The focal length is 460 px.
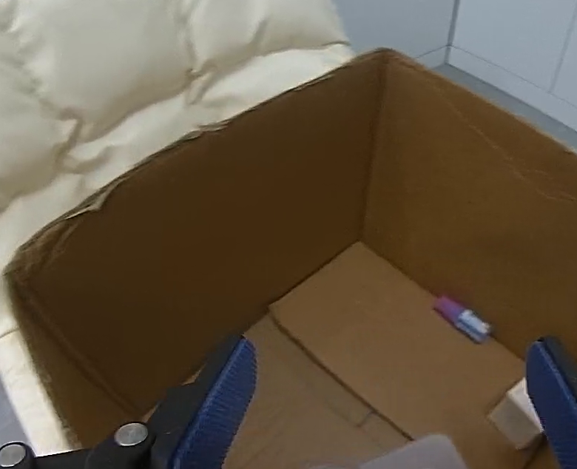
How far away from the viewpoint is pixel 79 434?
15.0 cm

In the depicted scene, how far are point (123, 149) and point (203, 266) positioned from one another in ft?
0.62

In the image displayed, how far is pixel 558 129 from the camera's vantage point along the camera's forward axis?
4.105ft

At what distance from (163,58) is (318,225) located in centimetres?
23.1

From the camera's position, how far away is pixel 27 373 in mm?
284

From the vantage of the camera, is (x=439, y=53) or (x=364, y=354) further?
(x=439, y=53)

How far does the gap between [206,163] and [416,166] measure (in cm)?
17.7

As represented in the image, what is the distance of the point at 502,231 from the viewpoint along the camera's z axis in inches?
12.43

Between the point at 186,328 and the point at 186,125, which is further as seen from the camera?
the point at 186,125

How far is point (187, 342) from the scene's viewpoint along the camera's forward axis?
34.9 centimetres

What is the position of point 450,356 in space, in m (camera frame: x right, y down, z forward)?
(0.142, 0.111, 0.379)

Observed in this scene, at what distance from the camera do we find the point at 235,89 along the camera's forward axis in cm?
47.7

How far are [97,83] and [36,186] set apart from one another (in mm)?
108

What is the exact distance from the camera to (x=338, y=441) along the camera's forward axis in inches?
13.29

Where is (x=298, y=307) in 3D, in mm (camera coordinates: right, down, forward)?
(8, 67, 415)

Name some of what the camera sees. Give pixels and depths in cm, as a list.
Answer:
- open cardboard box (214,213): 29.0 cm
- pale block (514,416): 30.7 cm
- small purple tube (461,316): 38.9 cm
- cream padded chair (95,80): 38.3 cm

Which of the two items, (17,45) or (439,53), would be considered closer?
(17,45)

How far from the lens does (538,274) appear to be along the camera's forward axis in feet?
1.01
